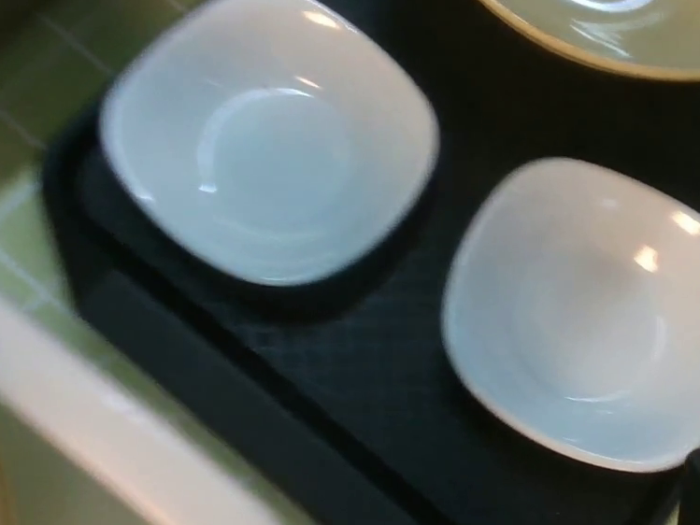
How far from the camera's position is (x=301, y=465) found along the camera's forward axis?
33.9 cm

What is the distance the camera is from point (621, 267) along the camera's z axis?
377 mm

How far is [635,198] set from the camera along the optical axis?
370 millimetres

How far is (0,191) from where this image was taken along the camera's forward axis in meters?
0.40

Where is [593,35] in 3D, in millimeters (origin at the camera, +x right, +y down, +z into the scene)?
(118, -110, 406)

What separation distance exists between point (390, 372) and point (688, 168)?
177mm

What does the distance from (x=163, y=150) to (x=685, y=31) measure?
9.85 inches

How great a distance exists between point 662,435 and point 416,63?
21.1 cm

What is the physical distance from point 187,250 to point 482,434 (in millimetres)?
154

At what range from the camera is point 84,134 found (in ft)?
1.31

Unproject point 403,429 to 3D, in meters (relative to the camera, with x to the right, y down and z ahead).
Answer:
(0.023, 0.072, 0.362)

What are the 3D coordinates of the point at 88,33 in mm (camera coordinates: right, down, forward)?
(-123, -108, 423)

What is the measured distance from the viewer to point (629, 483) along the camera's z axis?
13.90 inches

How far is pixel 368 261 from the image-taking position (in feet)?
1.27

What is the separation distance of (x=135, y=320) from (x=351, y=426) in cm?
9.9

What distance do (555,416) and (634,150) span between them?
14.1 centimetres

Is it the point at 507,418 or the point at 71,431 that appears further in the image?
the point at 507,418

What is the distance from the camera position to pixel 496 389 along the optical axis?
35.0cm

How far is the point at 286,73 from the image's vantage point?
39.9 centimetres

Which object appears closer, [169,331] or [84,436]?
[84,436]
